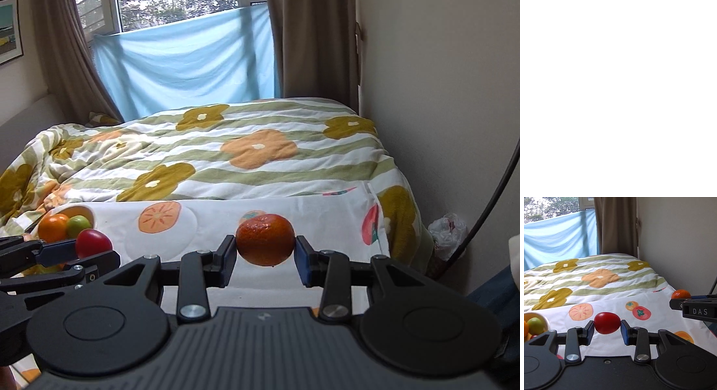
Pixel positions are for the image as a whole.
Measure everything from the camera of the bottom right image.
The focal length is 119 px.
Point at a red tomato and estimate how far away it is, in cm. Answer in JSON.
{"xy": [607, 323], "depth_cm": 14.0}
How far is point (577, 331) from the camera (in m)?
0.104
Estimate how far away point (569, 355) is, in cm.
6.3
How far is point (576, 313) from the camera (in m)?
0.378
